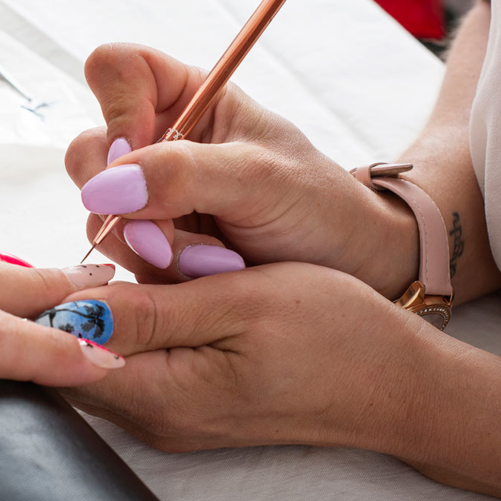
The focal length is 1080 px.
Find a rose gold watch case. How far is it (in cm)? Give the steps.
Pixel: (426, 305)
Opposite edges: (405, 292), (450, 319)
Size in pixels = √((450 − 405)² + (319 − 292)²) = 52 px
Physical size ≈ 1.8 cm
Distance = focal length × physical size / size in pixels = 1080 × 1.8 / 52 = 37.4 cm
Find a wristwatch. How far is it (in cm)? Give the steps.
Pixel: (430, 242)
Opposite edges: (390, 164), (446, 324)
Size in pixels = √((446 − 390)² + (324 − 164)²) = 170 px
Physical size ≈ 5.8 cm
Distance = focal length × physical size / size in pixels = 1080 × 5.8 / 170 = 36.8 cm
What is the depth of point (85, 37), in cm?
51.9
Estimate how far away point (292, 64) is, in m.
0.519
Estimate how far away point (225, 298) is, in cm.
31.8
